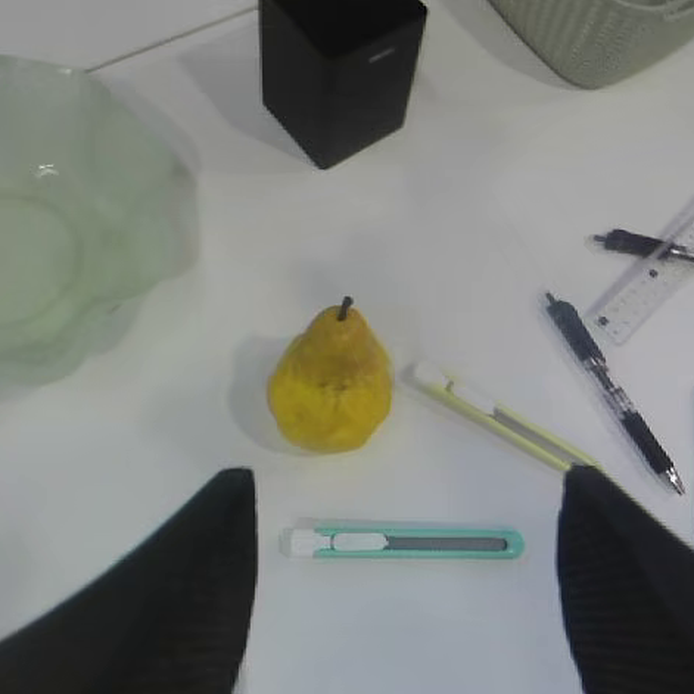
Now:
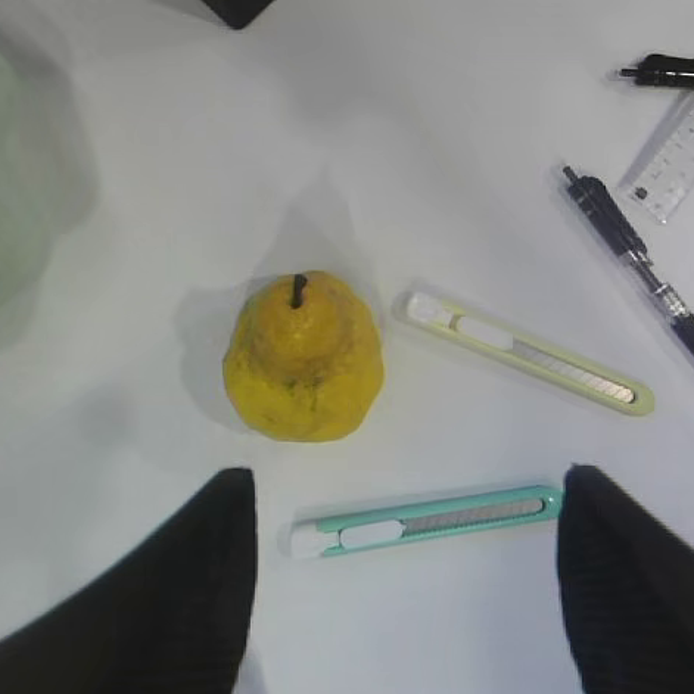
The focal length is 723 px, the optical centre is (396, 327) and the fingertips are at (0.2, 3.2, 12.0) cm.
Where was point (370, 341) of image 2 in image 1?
[385, 377]
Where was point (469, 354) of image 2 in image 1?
[457, 417]
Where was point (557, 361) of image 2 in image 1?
[529, 432]
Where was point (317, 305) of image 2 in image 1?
[355, 324]
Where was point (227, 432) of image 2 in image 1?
[254, 445]
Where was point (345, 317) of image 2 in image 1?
[371, 346]
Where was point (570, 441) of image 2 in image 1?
[532, 499]
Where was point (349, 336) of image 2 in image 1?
[372, 362]
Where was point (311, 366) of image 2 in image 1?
[342, 371]
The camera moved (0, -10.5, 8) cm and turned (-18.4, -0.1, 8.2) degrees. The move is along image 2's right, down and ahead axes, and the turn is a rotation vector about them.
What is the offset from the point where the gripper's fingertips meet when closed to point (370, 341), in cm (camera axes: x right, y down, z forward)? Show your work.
Match in image 1: (385, 377)
Lens distortion: small
Corrected for the turn = (385, 377) rotated by (18.4, 0.1, -8.2) degrees = (376, 143)
Parallax in y = 143 - 341 = -198 px
Pixels from centre = 143 - 327 = -184 px
Depth = (focal length * move down - pixels from centre * move ahead) / parallax = (723 * (-10.5) - (-184) * 8) / (-198) = (-7591.5 - (-1472)) / (-198) = -6119.5 / (-198) = 30.9 cm
Right of the camera = (x - centre x) * depth / focal length = (370 - 396) * 30.9 / 723 = -1.1 cm
Down from the camera = (y - centre y) * depth / focal length = (341 - 327) * 30.9 / 723 = 0.6 cm
From the fingertips = (right, down, depth) - fingertips = (-1.1, 0.6, 30.9) - (0.2, 3.2, 12.0) = (-1.3, -2.6, 18.9) cm
Between the fingers? no
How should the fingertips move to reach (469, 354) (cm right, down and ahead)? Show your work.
Match in image 1: (457, 417)
Lens distortion: small
Corrected for the turn = (457, 417) rotated by (18.4, 0.1, -8.2) degrees = (455, 173)
Parallax in y = 173 - 354 = -181 px
Pixels from centre = 173 - 327 = -154 px
Depth = (focal length * move down - pixels from centre * move ahead) / parallax = (723 * (-10.5) - (-154) * 8) / (-181) = (-7591.5 - (-1232)) / (-181) = -6359.5 / (-181) = 35.1 cm
Right of the camera = (x - centre x) * depth / focal length = (469 - 396) * 35.1 / 723 = 3.5 cm
Down from the camera = (y - centre y) * depth / focal length = (354 - 327) * 35.1 / 723 = 1.3 cm
From the fingertips = (right, down, depth) - fingertips = (3.5, 1.3, 35.1) - (0.2, 3.2, 12.0) = (3.3, -1.9, 23.1) cm
Between the fingers? no
